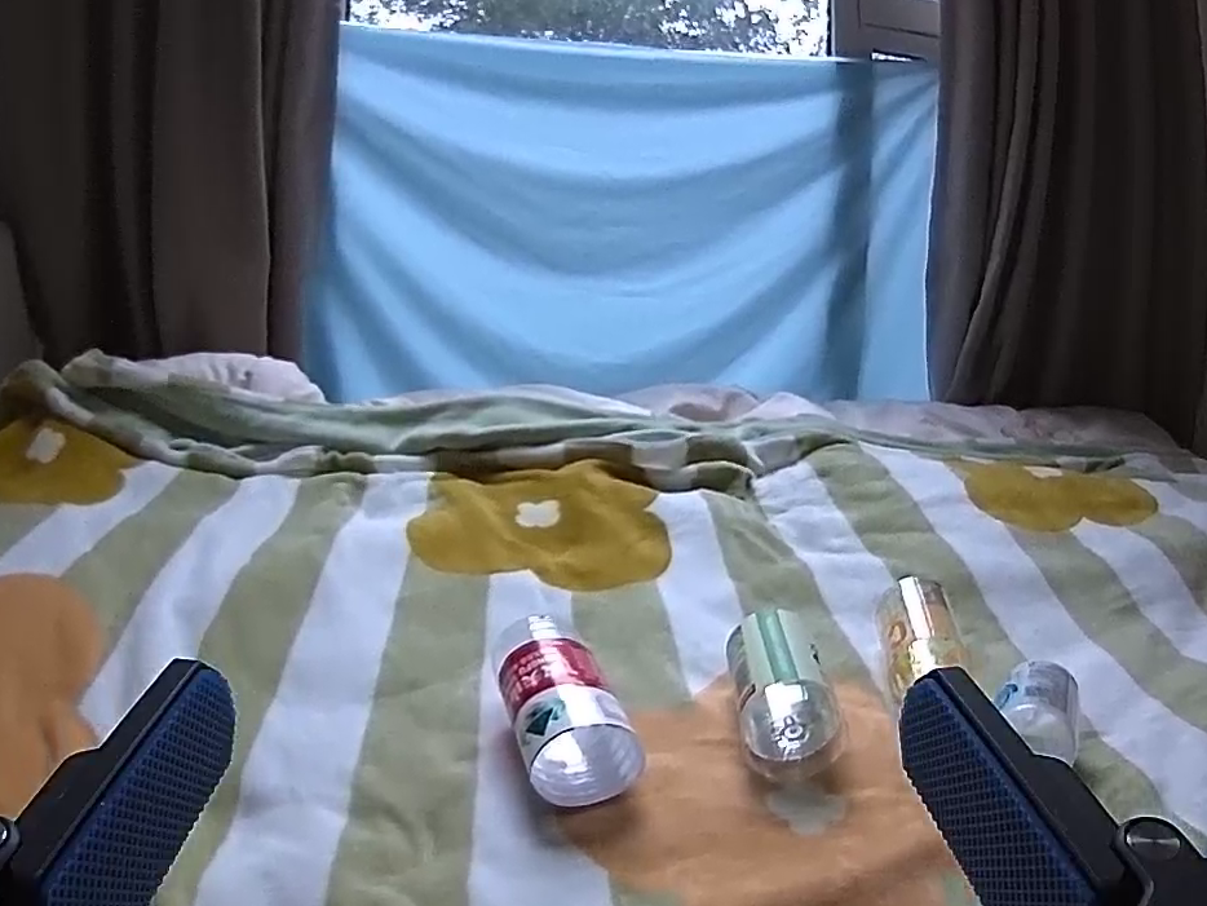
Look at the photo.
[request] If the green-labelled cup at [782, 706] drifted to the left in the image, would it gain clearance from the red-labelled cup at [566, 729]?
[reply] no
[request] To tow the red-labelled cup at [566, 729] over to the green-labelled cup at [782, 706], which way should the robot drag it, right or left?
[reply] right
